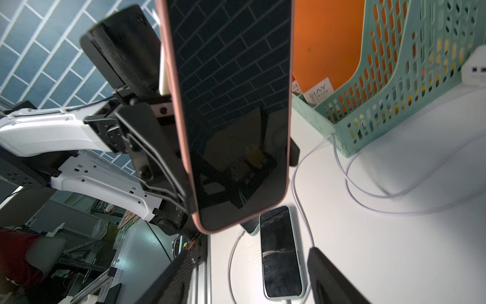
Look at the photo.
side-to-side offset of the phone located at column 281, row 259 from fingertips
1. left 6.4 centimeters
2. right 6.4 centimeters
2
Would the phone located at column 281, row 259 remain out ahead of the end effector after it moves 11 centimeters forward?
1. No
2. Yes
2
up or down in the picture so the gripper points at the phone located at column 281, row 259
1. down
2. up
1
